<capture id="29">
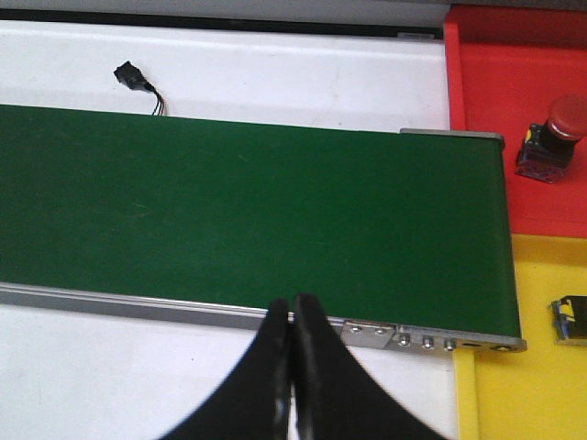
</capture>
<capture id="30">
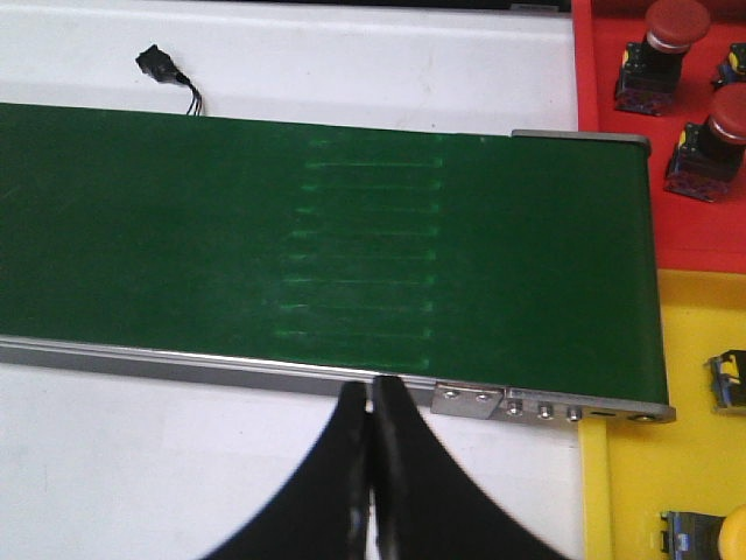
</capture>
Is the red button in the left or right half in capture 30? right
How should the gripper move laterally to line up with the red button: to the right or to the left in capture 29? right
